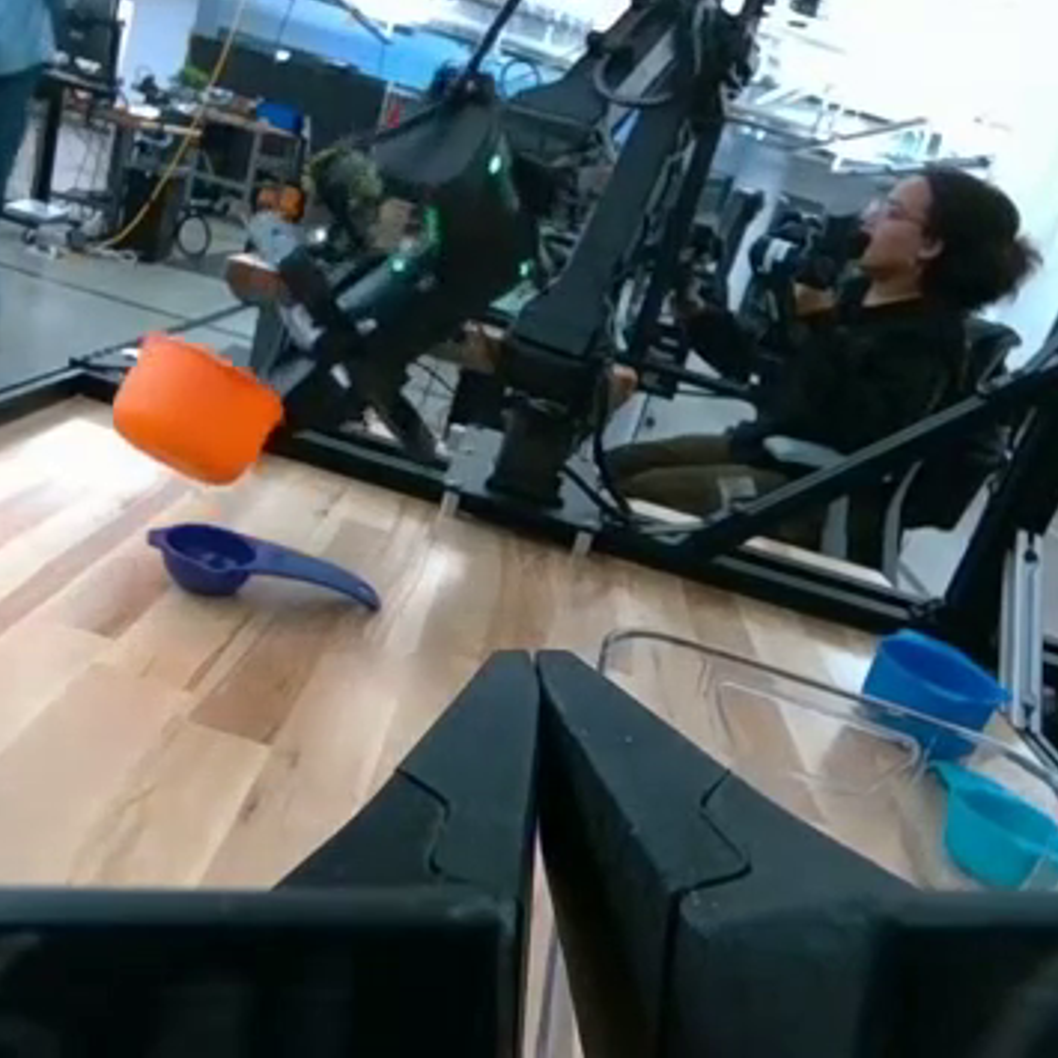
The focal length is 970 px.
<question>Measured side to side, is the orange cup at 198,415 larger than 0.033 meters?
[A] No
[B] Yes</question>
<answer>[B]</answer>
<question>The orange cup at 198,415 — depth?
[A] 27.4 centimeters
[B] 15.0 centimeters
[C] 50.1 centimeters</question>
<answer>[C]</answer>
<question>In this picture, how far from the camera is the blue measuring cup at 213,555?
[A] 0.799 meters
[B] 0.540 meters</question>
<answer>[B]</answer>
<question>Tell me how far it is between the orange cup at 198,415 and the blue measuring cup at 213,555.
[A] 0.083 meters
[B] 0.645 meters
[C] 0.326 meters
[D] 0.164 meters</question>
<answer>[A]</answer>
